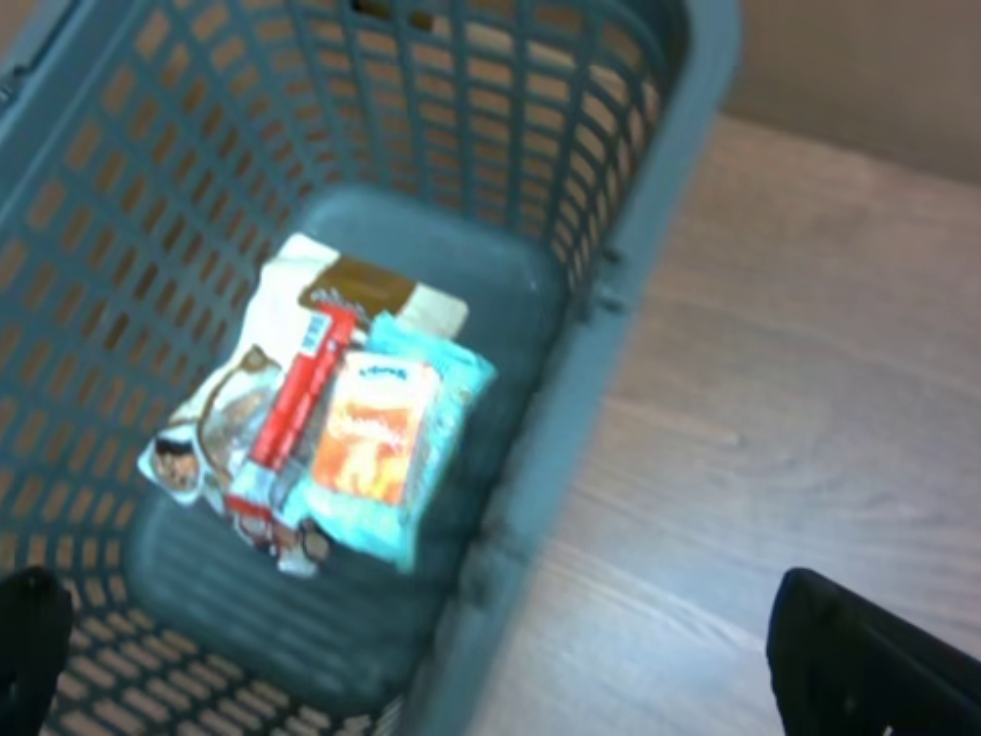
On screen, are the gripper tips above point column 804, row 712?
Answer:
Yes.
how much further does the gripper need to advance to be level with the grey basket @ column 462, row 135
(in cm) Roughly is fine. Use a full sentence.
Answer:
In the gripper's forward direction, the gap from the tips to the grey basket @ column 462, row 135 measures 38 cm.
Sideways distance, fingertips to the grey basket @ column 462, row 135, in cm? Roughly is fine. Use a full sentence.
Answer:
The side-to-side move that centers the gripper on the grey basket @ column 462, row 135 is 3 cm right.
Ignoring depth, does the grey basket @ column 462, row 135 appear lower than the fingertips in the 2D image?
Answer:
No.
